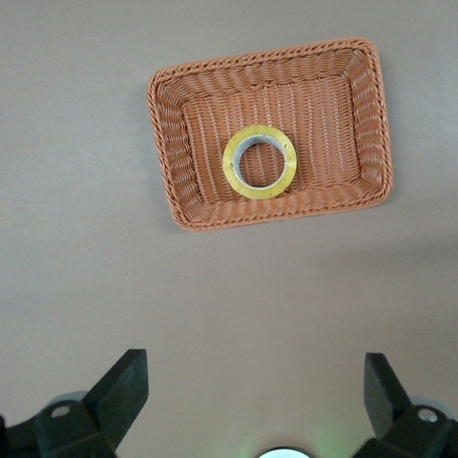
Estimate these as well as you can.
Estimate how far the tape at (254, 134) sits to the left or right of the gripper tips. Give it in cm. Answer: left: 2.9 cm
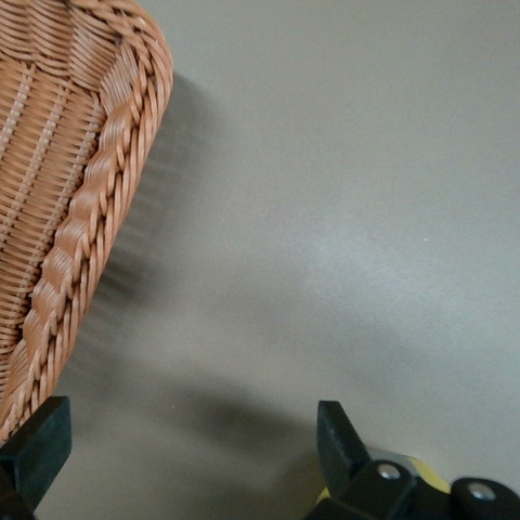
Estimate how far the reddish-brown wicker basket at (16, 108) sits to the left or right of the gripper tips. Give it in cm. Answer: left: 10.7 cm
